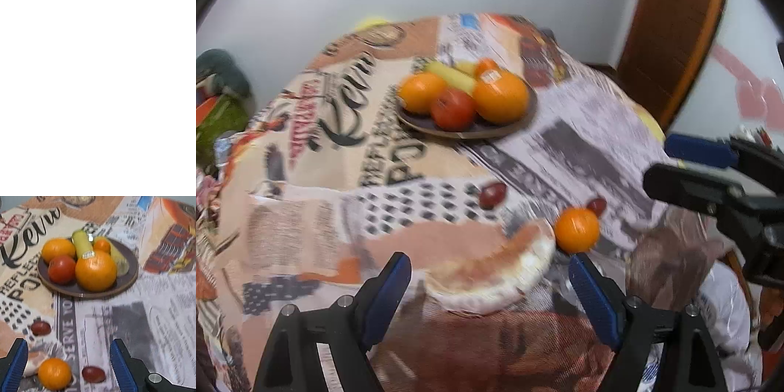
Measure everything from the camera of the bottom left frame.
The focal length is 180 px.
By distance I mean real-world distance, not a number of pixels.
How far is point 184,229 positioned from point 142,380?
511 mm

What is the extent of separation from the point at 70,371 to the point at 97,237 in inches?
10.81

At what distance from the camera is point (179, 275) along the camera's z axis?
1.116 feet

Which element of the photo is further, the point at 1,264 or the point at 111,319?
the point at 1,264

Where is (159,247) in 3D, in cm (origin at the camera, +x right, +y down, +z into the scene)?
(14.9, -10.9, 40.4)

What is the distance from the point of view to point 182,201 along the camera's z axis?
46.42 inches

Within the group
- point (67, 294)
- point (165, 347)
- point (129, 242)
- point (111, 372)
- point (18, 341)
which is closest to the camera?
point (18, 341)

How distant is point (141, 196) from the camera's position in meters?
0.596

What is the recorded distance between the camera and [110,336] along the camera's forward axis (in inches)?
9.74

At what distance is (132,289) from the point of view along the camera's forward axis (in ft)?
1.000

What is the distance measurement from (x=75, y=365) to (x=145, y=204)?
556 mm

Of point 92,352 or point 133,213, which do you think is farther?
point 133,213

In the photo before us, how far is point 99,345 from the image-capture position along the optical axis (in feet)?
0.766

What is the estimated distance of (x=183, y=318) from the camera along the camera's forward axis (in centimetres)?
27.2

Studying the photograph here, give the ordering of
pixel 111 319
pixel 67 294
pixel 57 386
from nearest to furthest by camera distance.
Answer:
pixel 57 386, pixel 111 319, pixel 67 294

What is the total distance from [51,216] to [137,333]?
39.9 cm

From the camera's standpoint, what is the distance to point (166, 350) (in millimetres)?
231

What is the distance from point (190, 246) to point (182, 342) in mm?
296

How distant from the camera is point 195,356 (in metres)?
0.222

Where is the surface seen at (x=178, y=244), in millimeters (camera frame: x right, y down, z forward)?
(214, -127, 426)

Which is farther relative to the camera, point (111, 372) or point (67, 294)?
point (67, 294)

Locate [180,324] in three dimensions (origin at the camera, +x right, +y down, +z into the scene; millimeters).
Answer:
(133, 46, 264)

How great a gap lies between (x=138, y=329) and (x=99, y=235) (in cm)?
28.5
